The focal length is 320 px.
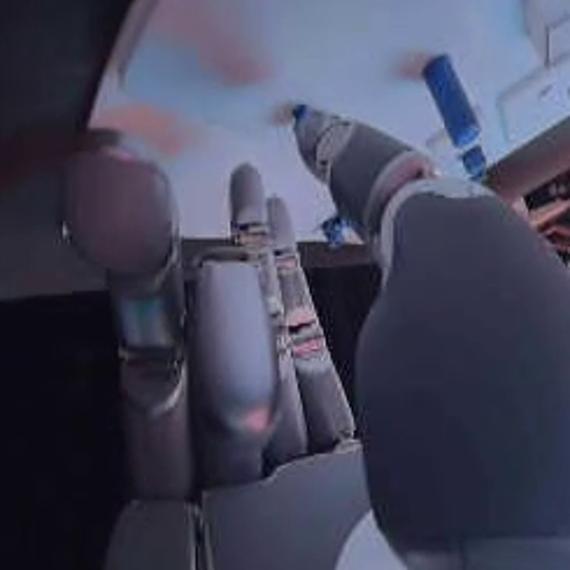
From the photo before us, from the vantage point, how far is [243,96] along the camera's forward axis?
133 mm

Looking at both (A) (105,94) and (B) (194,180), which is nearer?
(A) (105,94)

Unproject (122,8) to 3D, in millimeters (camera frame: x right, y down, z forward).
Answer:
(-63, -76, 89)

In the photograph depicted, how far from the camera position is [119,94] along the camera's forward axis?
11.0 centimetres

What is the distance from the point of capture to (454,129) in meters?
0.124

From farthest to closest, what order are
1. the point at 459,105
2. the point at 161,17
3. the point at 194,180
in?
the point at 194,180, the point at 459,105, the point at 161,17

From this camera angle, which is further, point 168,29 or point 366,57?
point 366,57

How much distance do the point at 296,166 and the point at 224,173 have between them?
0.047m

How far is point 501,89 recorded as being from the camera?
177mm

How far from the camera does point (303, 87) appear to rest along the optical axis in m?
0.139

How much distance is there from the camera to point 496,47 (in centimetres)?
13.7

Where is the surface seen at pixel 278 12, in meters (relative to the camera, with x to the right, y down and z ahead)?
(-0.007, -0.081, 0.100)

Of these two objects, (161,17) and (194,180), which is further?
(194,180)

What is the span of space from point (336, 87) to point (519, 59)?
0.139 metres

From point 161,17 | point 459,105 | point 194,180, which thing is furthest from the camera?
point 194,180

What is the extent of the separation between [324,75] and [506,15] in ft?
0.356

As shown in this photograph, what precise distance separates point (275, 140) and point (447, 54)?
0.102 meters

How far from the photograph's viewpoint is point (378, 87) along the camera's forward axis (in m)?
0.152

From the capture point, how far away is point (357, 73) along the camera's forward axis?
0.138 metres

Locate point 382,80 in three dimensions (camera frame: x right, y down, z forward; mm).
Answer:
(50, -89, 148)

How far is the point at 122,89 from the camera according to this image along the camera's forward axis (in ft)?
0.353

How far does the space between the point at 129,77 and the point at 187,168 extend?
0.205 feet

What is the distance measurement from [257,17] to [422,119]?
0.143 m
